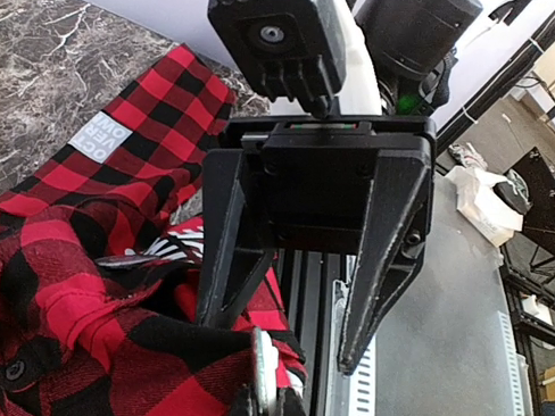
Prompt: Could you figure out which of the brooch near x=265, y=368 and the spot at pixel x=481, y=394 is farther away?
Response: Looks like the spot at pixel x=481, y=394.

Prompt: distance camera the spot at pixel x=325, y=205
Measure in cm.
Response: It's 18.2 cm away.

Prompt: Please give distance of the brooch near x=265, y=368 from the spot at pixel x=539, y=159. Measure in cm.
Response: Roughly 388.6 cm in a straight line.

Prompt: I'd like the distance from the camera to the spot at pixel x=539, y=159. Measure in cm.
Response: 306.8 cm or so.

